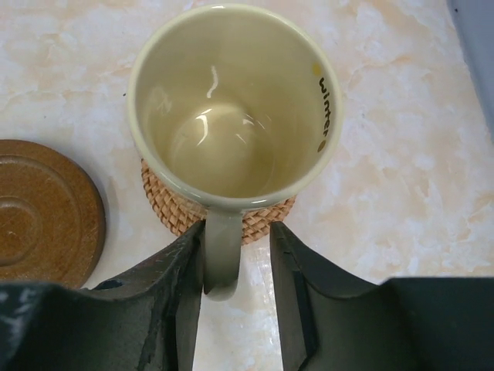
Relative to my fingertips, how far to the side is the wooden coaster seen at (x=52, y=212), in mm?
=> 113 mm left
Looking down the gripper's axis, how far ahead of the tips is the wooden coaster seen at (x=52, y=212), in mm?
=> about 24 mm
